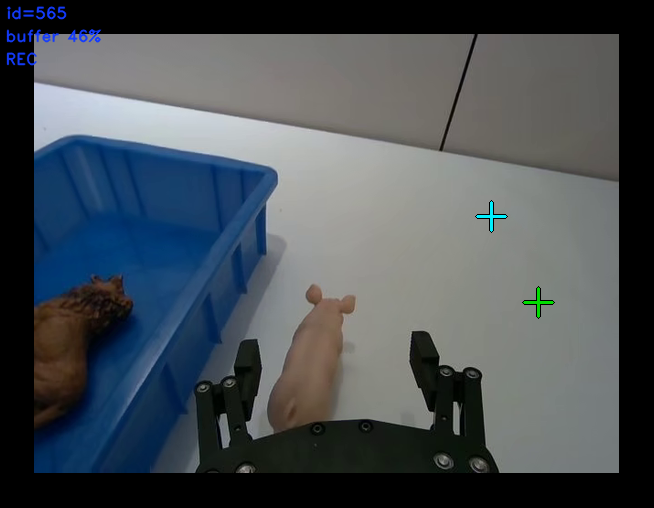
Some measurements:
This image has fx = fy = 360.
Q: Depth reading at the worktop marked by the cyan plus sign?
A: approximately 39.2 cm
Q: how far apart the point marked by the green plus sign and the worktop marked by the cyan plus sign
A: approximately 12.2 cm
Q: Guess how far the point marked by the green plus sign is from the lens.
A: approximately 30.0 cm
